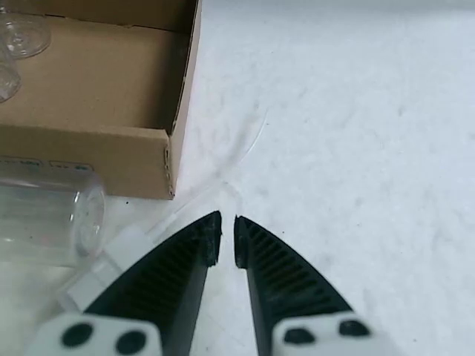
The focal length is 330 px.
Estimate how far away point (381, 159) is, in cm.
21.8
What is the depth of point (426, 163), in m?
0.221
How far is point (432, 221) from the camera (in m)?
0.197
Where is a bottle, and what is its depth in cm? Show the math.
Position in the image: (44, 222)
Opposite edges: (47, 264), (54, 166)
Apparent size = sqrt((54 - 47)**2 + (264 - 166)**2) = 98 px
True size ~ 4.2 cm
Depth = focal length * true size / apparent size = 330 * 4.2 / 98 = 14.1 cm
